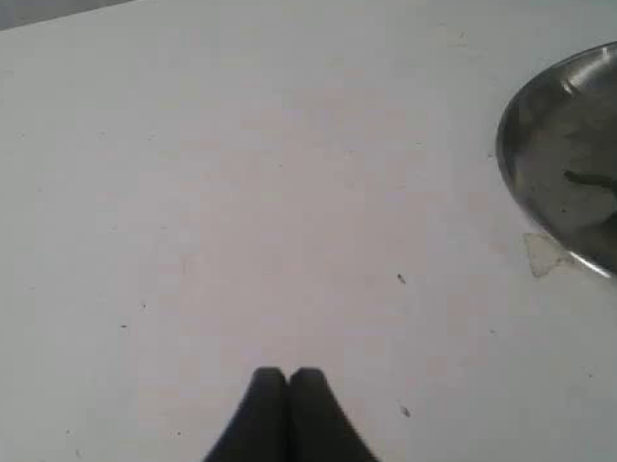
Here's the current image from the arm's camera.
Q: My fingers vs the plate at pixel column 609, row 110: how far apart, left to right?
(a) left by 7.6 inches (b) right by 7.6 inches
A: (b) right by 7.6 inches
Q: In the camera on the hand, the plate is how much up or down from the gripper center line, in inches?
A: up by 0.6 inches
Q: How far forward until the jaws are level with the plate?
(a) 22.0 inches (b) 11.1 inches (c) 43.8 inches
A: (b) 11.1 inches
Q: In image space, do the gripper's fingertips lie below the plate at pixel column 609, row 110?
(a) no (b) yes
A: (b) yes
